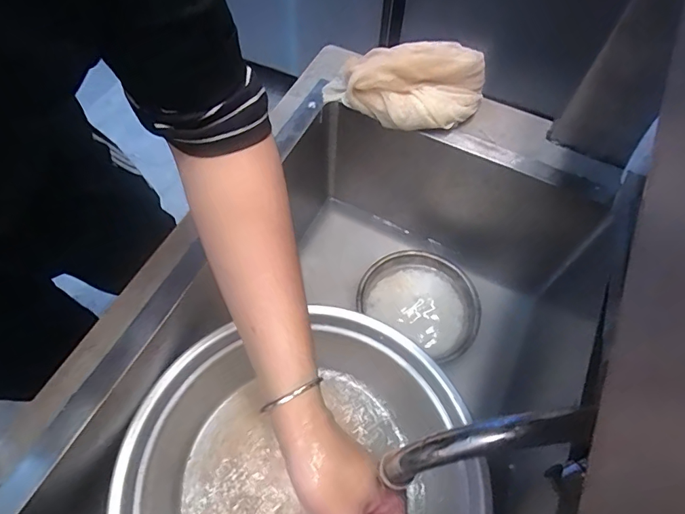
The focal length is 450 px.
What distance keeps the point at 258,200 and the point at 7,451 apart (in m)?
0.348

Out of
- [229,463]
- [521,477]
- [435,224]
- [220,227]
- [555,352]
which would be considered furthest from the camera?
[435,224]

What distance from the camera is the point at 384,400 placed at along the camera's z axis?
0.724 meters

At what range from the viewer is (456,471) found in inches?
22.86

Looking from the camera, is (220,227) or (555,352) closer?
(220,227)

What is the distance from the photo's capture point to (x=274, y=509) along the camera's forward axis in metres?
0.640

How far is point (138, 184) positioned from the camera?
68.1 cm

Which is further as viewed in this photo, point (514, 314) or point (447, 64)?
point (514, 314)

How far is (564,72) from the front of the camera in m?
1.290

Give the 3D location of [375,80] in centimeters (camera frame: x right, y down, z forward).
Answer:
(4.5, -24.3, 62.3)

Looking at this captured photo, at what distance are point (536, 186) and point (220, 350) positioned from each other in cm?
53.1

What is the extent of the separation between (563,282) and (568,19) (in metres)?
0.855

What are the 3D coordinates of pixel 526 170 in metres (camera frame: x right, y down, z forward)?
(0.257, -0.121, 0.632)

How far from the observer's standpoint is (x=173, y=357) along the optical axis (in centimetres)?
56.9

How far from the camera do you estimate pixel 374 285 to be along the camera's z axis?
811 millimetres

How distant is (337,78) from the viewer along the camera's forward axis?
71.1cm

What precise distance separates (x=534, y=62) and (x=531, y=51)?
36mm

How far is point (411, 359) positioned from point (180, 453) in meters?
0.363

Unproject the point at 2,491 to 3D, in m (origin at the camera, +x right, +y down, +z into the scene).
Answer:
(-0.313, 0.216, 0.418)

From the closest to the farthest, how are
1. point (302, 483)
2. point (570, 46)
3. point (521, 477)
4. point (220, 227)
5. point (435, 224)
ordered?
1. point (302, 483)
2. point (220, 227)
3. point (521, 477)
4. point (435, 224)
5. point (570, 46)

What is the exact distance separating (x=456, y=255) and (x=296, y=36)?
1032mm

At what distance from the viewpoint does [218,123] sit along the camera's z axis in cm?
35.4

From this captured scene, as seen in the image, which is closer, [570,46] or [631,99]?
[631,99]
